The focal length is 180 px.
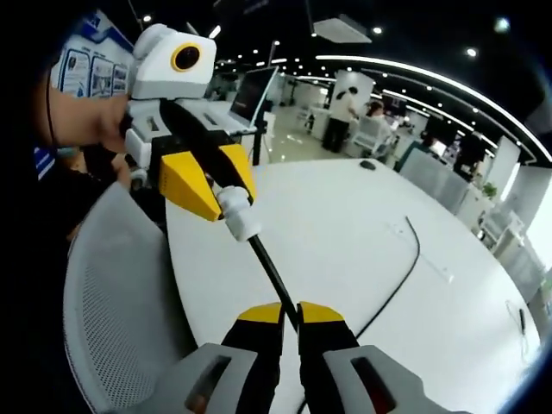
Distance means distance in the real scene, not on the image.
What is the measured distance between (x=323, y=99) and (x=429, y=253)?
5.73 m

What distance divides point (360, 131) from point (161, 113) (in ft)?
10.75

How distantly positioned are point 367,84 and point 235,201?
6516 mm

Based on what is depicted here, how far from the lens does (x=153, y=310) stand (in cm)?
21.1

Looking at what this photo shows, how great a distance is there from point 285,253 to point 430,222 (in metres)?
0.65

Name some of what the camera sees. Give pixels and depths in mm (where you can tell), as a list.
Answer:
- mesh chair (113, 320)
- cable (272, 274)
- gland (239, 218): 100 mm

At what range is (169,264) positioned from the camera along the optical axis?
313 mm

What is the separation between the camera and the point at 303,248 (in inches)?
15.39

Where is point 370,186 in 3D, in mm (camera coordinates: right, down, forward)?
(370, -121, 717)

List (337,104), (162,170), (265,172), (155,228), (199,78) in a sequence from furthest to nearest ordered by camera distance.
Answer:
(337,104) > (265,172) > (155,228) > (199,78) > (162,170)

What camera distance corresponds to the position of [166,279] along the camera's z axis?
0.920 ft

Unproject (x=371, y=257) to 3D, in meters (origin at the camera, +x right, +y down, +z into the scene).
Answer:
(0.210, 0.103, 0.397)

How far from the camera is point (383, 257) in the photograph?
40.1 cm

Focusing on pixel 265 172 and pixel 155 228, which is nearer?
pixel 155 228

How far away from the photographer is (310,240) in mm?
417

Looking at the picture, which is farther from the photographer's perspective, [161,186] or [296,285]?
[296,285]

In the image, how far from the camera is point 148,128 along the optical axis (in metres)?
0.09

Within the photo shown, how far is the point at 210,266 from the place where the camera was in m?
0.32
